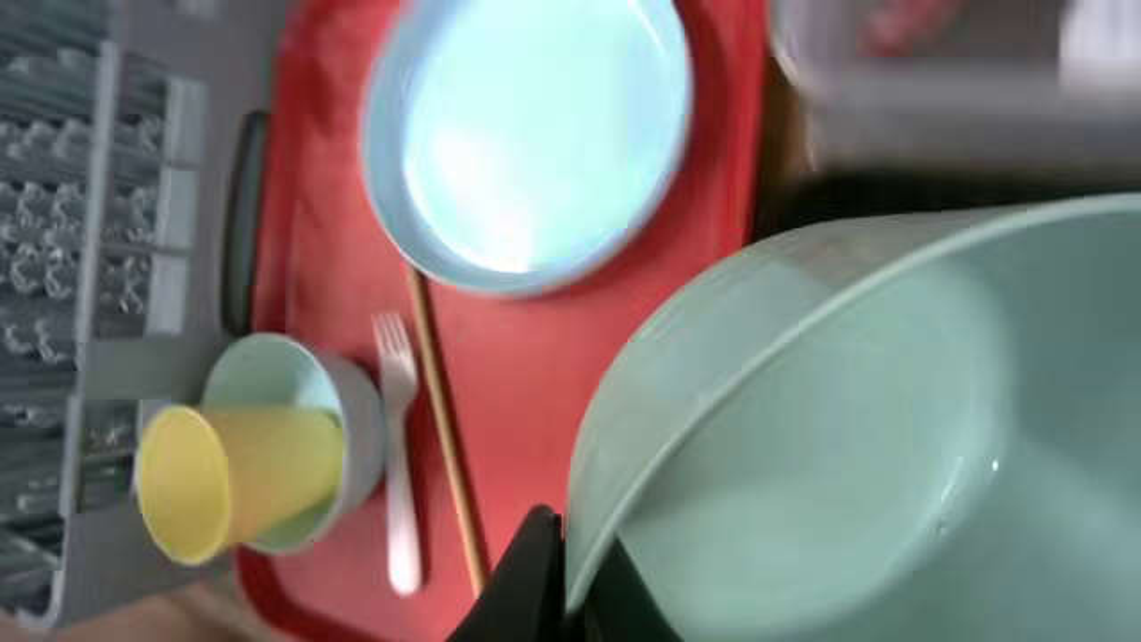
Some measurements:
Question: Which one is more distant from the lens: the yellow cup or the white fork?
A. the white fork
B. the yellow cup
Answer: A

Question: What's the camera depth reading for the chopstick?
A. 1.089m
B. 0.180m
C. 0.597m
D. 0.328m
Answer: D

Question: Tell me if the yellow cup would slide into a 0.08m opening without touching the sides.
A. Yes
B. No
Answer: A

